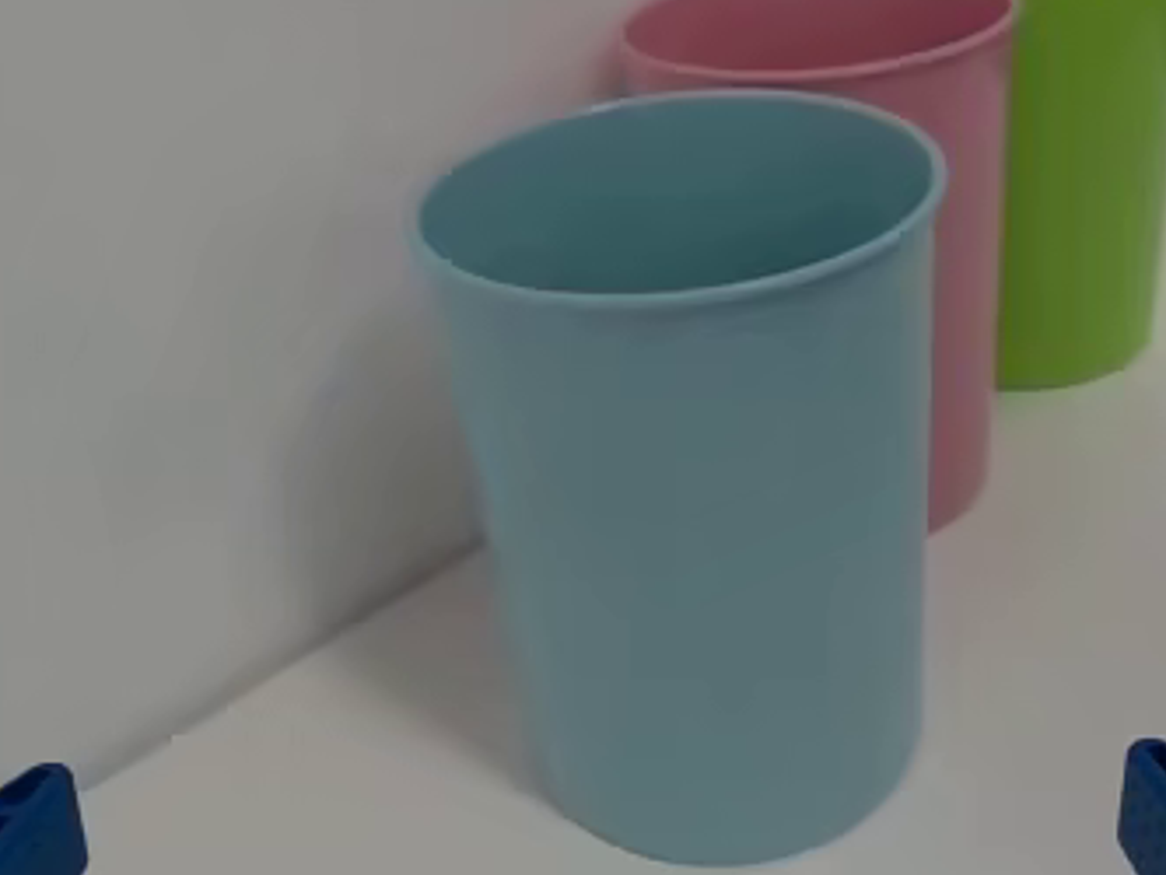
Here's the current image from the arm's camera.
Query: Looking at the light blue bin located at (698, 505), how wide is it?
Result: 14.5cm
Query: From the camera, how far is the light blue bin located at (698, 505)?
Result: 39.5cm
